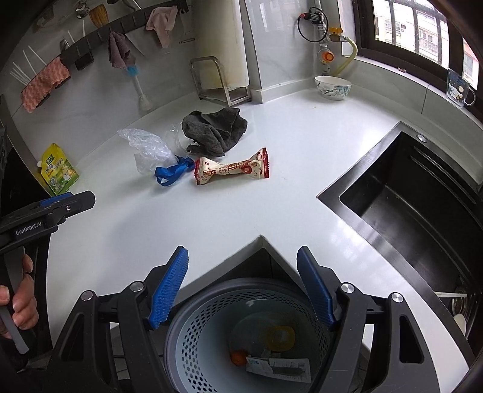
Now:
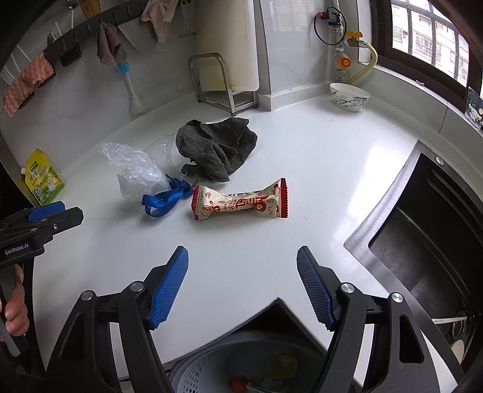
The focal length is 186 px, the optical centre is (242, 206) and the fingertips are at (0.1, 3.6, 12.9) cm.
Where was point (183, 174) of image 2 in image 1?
[187, 152]
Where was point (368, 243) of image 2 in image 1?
[341, 196]
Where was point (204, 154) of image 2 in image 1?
[204, 135]
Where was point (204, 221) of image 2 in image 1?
[204, 185]
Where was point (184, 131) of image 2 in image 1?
[188, 118]
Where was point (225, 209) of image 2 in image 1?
[220, 172]
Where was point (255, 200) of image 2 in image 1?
[242, 164]
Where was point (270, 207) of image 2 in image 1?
[255, 170]
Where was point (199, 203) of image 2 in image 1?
[200, 170]
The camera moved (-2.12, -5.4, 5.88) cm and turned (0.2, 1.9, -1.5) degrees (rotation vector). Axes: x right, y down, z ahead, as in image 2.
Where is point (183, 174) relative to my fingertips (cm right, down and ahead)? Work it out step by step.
Same point in image 1: (187, 152)
Lens distortion: too large to triangulate
Depth ~ 27.6 cm
Right of the camera ~ -9.2 cm
Down from the camera ~ -4.9 cm
From the fingertips = (right, down, depth) - fingertips = (-9.2, -4.9, 27.6) - (0.1, 3.6, 12.9) = (-9.3, -8.5, 14.7) cm
Between the fingers? no
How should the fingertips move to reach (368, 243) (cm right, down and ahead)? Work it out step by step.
Same point in image 1: (341, 196)
Lens distortion: too large to triangulate
Depth ~ 18.5 cm
Right of the camera ~ 15.4 cm
Down from the camera ~ 4.5 cm
From the fingertips = (right, down, depth) - fingertips = (15.4, 4.5, 18.5) - (0.1, 3.6, 12.9) = (15.3, 0.9, 5.6) cm
Between the fingers? no
